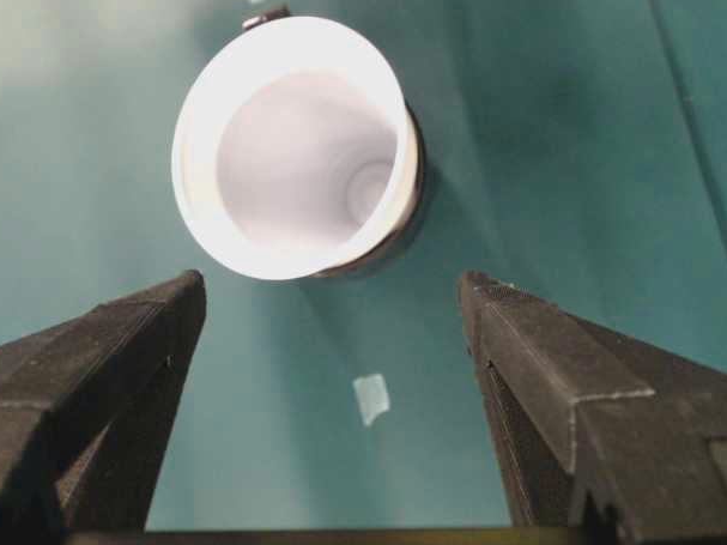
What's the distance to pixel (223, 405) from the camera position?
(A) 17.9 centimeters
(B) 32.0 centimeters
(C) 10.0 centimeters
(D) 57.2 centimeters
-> B
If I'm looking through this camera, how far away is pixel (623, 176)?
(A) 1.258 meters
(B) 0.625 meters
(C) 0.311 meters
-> C
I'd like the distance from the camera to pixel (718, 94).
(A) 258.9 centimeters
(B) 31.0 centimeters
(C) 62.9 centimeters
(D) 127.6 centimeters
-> B
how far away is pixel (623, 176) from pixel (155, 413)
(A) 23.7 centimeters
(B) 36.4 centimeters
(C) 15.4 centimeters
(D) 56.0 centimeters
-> A
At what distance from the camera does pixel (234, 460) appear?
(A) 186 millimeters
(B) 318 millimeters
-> B
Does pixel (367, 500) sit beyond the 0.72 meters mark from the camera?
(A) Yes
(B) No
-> B
